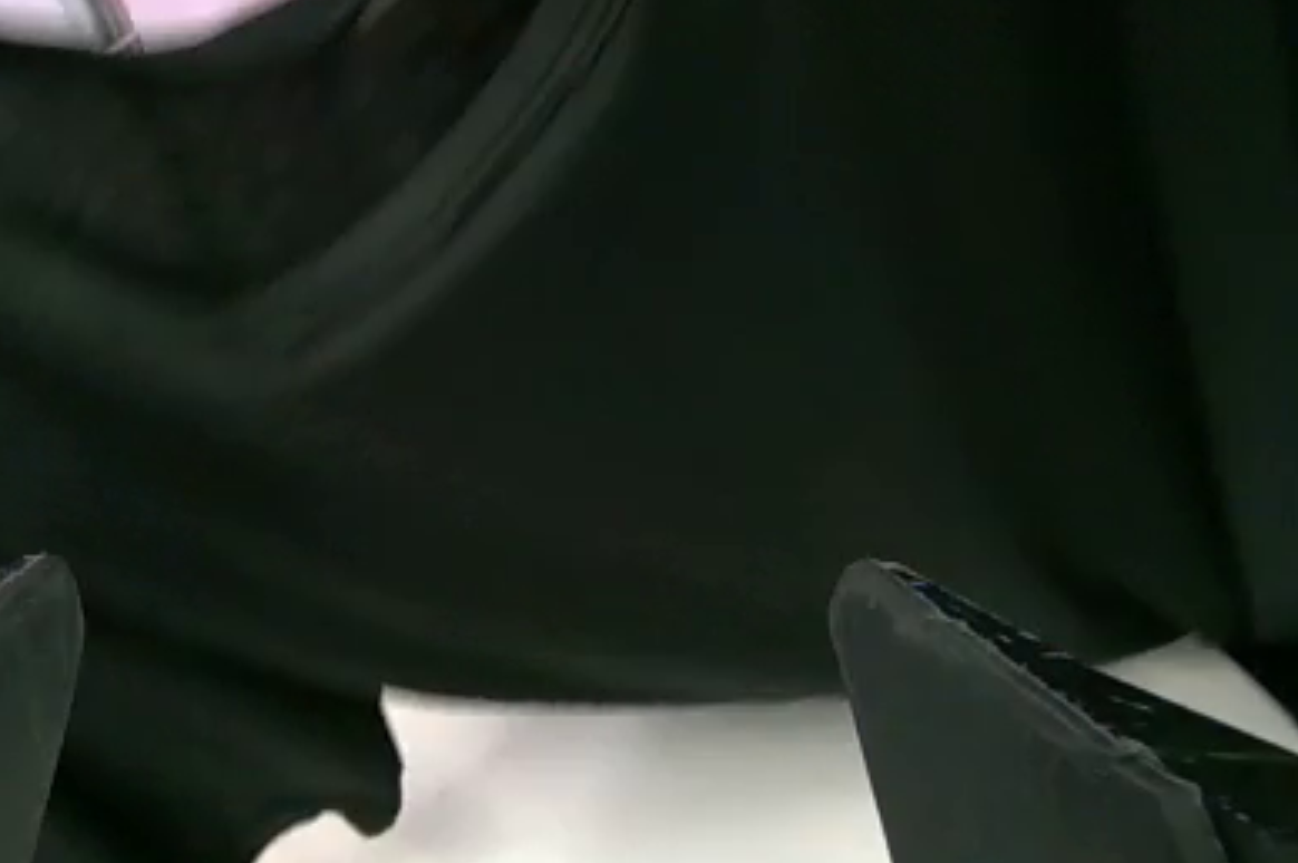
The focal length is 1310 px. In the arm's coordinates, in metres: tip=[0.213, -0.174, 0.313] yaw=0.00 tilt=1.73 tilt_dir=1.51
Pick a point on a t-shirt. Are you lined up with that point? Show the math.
T-shirt: at (811, 188)
Where the gripper would land, going straight down: below the image
Offset right in the image ~ 0.056 m
Offset up in the image ~ 0.117 m
Image right, in the arm's axes = (cos(yaw), sin(yaw)) = (cos(0.00), sin(0.00)) = (1.000, 0.000)
Image up, in the arm's axes = (-sin(yaw), cos(yaw)) = (0.000, 1.000)
Move = offset right * image right + offset up * image up = 0.056 * (1.000, 0.000) + 0.117 * (0.000, 1.000) = (0.056, 0.117) m
Goal = tip + move = (0.213, -0.174) + (0.056, 0.117) = (0.269, -0.057) m
Distance to move = sqrt(0.056**2 + 0.117**2) = 0.130 m
Lined up (within 0.02 m)? 0.130 >= 0.02, so no
